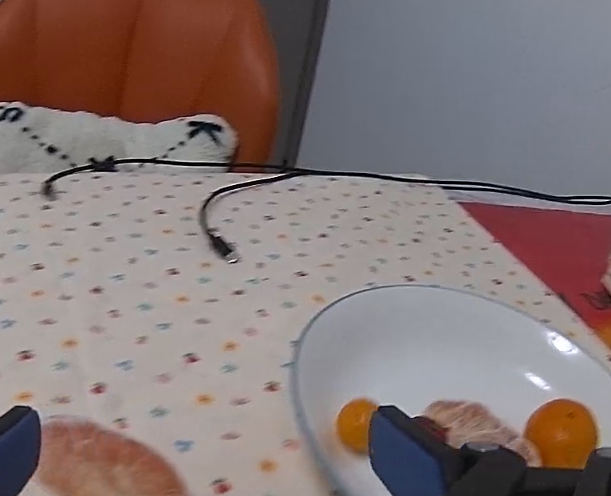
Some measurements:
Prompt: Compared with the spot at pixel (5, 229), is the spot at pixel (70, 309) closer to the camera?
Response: yep

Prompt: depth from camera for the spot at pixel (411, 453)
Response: 11.9 centimetres

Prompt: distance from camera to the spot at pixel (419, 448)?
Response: 11.6 centimetres

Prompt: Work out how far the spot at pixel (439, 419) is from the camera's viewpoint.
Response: 28.2 centimetres

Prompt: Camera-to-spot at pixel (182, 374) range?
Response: 29.5 centimetres

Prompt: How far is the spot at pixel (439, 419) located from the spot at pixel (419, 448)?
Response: 17.8 centimetres

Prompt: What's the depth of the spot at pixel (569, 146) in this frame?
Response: 101.1 centimetres

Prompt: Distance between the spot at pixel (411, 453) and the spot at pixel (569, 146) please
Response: 103.4 centimetres

